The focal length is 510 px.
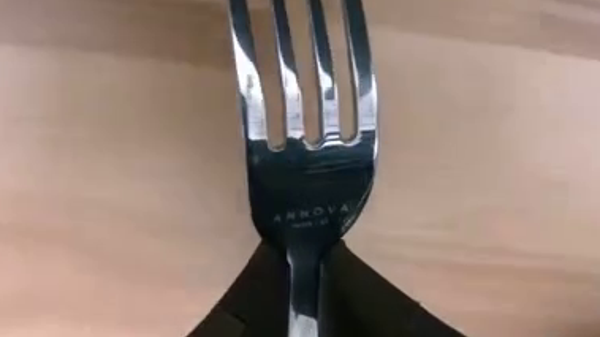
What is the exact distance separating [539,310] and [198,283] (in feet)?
0.287

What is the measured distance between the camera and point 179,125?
0.114 m

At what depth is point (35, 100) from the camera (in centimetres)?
11.0

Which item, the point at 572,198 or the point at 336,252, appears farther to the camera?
the point at 572,198

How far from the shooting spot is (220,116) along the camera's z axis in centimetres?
11.4

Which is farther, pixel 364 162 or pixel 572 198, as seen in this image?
pixel 572 198

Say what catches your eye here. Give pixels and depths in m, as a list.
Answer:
- orange-handled fork (290, 75): 0.087 m

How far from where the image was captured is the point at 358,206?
9.7cm

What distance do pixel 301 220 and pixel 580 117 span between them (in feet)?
0.228

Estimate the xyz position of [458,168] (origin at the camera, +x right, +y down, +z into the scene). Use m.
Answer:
(0.036, 0.000, 0.122)

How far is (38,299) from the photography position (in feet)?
0.417

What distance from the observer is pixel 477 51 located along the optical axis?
0.370 feet

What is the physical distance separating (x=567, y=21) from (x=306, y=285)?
77 mm

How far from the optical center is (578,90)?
0.117 metres

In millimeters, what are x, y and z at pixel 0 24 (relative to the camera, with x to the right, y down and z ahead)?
(-64, -31, 104)

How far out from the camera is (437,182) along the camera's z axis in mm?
122

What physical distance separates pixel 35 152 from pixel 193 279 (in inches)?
1.92
